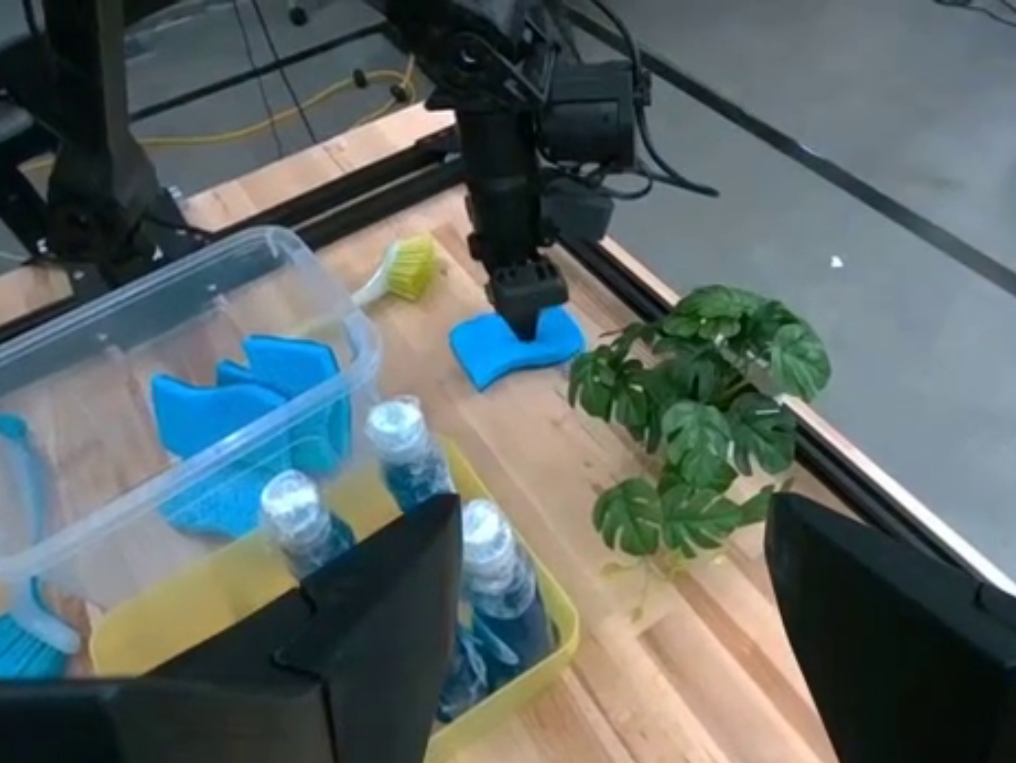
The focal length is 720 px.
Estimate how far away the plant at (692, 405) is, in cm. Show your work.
Actual size ≈ 14.9 cm
Edge pixels: (649, 323), (754, 521)
Size in pixels = √((754 - 649)² + (521 - 323)²) = 224 px
Distance = focal length × actual size / size in pixels = 720 × 14.9 / 224 = 47.9 cm
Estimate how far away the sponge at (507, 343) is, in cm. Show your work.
Actual size ≈ 10.9 cm
Edge pixels: (456, 361), (575, 320)
Size in pixels = √((575 - 456)² + (361 - 320)²) = 126 px
Distance = focal length × actual size / size in pixels = 720 × 10.9 / 126 = 62.3 cm
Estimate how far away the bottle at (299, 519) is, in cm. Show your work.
Actual size ≈ 2.8 cm
Edge pixels: (274, 536), (322, 505)
Size in pixels = √((322 - 274)² + (536 - 505)²) = 57 px
Distance = focal length × actual size / size in pixels = 720 × 2.8 / 57 = 35.4 cm
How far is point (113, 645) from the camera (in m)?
0.44
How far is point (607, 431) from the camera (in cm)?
57.5
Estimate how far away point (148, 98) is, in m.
2.73
